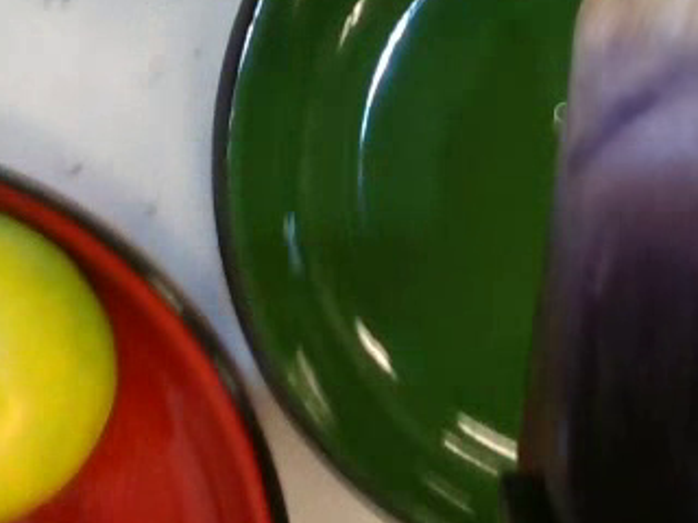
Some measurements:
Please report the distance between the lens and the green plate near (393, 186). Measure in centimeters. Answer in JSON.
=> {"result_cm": 35.5}
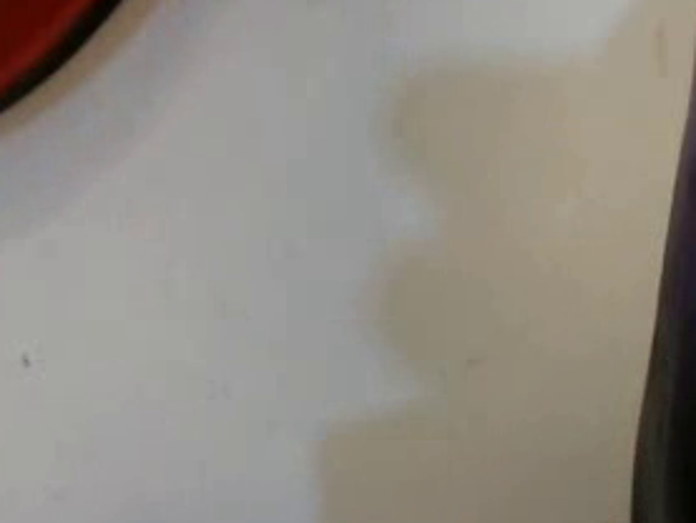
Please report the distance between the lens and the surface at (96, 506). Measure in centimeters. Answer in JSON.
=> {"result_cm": 39.2}
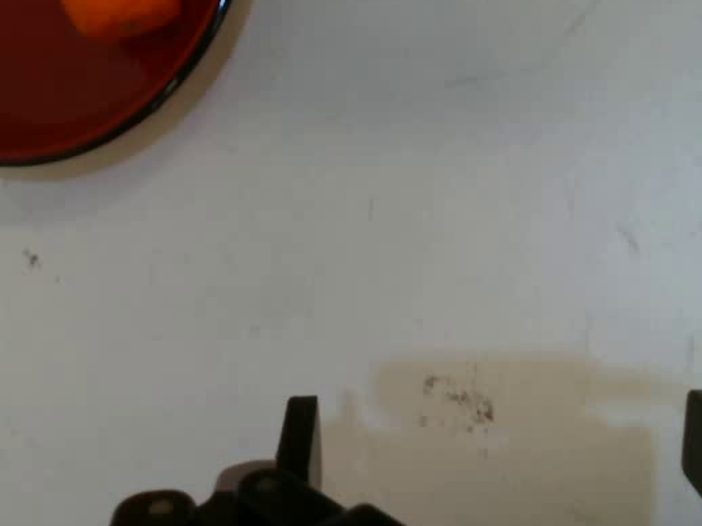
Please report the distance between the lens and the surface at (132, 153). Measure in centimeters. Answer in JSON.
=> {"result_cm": 42.8}
